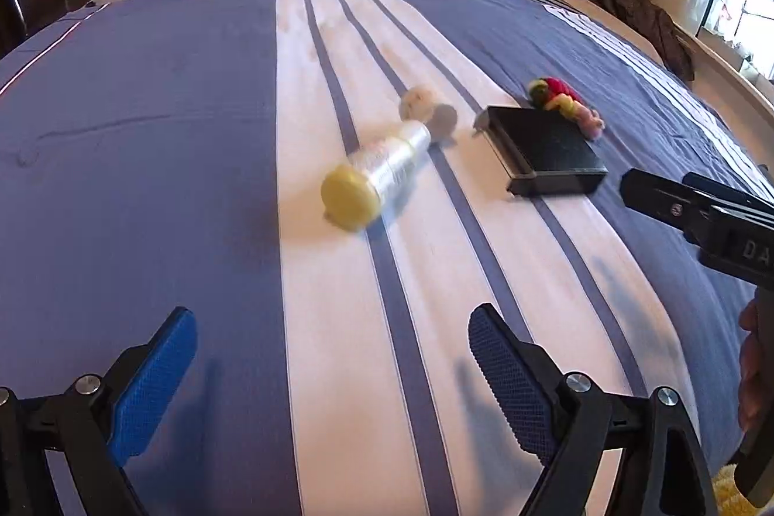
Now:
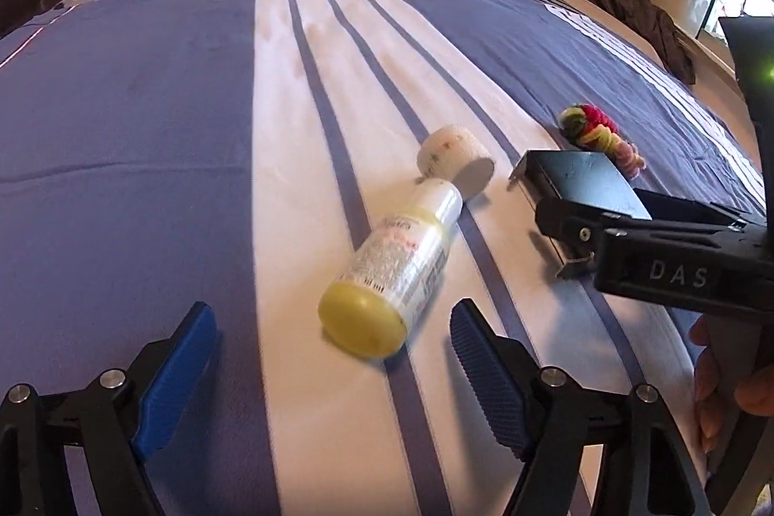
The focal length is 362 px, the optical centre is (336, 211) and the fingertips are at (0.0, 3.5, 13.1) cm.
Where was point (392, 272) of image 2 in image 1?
[371, 164]
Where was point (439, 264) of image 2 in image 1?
[407, 167]
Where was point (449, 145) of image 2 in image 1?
[420, 97]
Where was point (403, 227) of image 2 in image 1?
[382, 140]
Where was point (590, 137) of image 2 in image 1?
[552, 104]
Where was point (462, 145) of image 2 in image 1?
[430, 97]
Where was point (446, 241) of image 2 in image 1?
[416, 158]
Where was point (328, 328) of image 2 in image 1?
[329, 209]
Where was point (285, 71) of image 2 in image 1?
[302, 56]
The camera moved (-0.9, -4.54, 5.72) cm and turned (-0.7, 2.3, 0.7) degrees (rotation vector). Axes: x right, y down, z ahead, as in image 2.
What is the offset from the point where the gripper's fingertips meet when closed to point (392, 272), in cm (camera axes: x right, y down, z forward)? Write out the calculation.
Same point in image 1: (371, 164)
Lens distortion: small
With the camera's turn undone = (371, 164) rotated by (0.7, -2.3, -0.7) degrees = (356, 159)
Disparity in y = 159 − 272 = -113 px
Pixels from centre = 159 − 211 = -52 px
Depth = (focal length × move down − pixels from centre × move ahead) ÷ disparity = (362 × (-4.54) − (-52) × 5.72) ÷ (-113) = (-1643.48 − (-297.44)) ÷ (-113) = -1346.04 ÷ (-113) = 11.9 cm
Right of the camera = (x − centre x) × depth ÷ focal length = (392 − 336) × 11.9 ÷ 362 = 1.8 cm
Down from the camera = (y − centre y) × depth ÷ focal length = (272 − 211) × 11.9 ÷ 362 = 2.0 cm
Offset = (right, down, depth) − fingertips = (1.8, 2.0, 11.9) − (0.0, 3.5, 13.1) = (1.8, -1.5, -1.2) cm
Between the fingers? maybe
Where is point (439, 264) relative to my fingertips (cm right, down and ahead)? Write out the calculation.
Same point in image 1: (407, 167)
Lens distortion: small
With the camera's turn undone = (407, 167) rotated by (0.7, -2.3, -0.7) degrees = (392, 162)
Disparity in y = 162 − 264 = -102 px
Pixels from centre = 162 − 211 = -49 px
Depth = (focal length × move down − pixels from centre × move ahead) ÷ disparity = (362 × (-4.54) − (-49) × 5.72) ÷ (-102) = (-1643.48 − (-280.28)) ÷ (-102) = -1363.2 ÷ (-102) = 13.4 cm
Right of the camera = (x − centre x) × depth ÷ focal length = (439 − 336) × 13.4 ÷ 362 = 3.8 cm
Down from the camera = (y − centre y) × depth ÷ focal length = (264 − 211) × 13.4 ÷ 362 = 2.0 cm
Offset = (right, down, depth) − fingertips = (3.8, 2.0, 13.4) − (0.0, 3.5, 13.1) = (3.8, -1.5, 0.3) cm
Between the fingers? maybe
